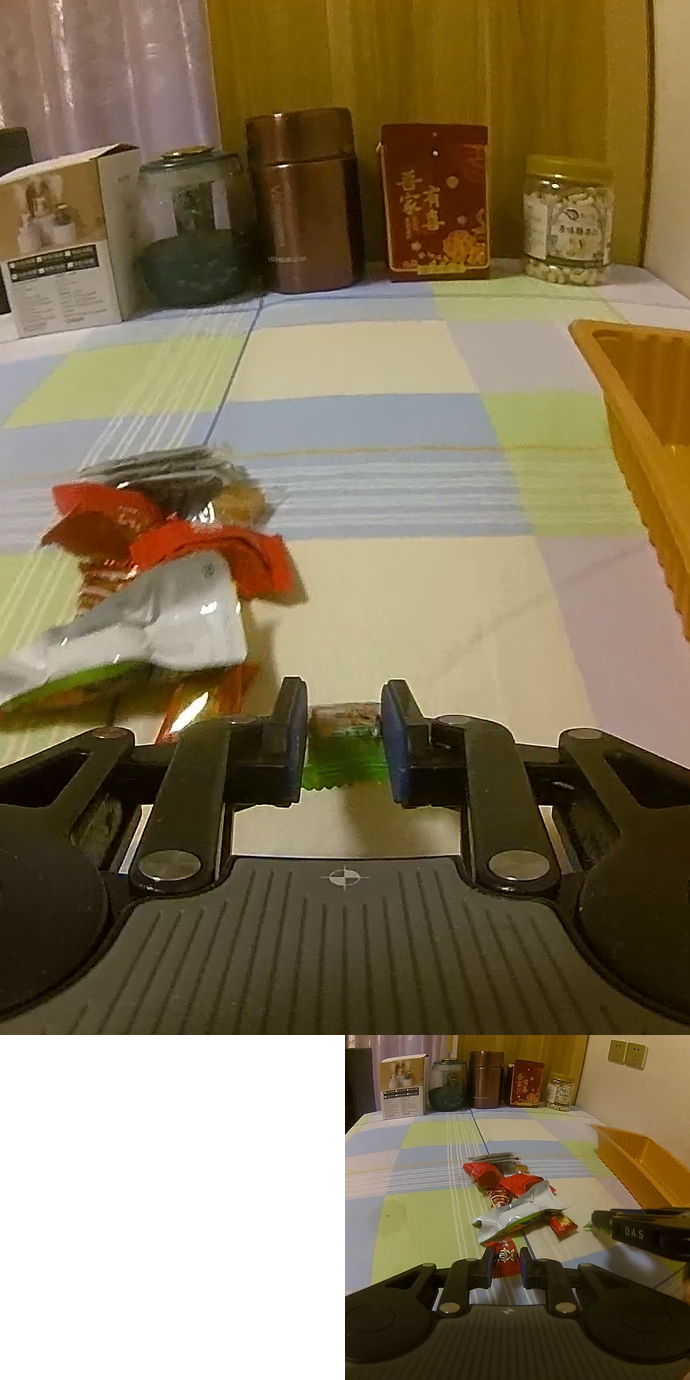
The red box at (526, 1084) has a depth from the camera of 22.1 in.
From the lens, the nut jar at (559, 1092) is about 23.9 in away.
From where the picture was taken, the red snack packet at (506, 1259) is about 5.9 in away.
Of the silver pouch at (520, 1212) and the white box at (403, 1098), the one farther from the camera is the white box.
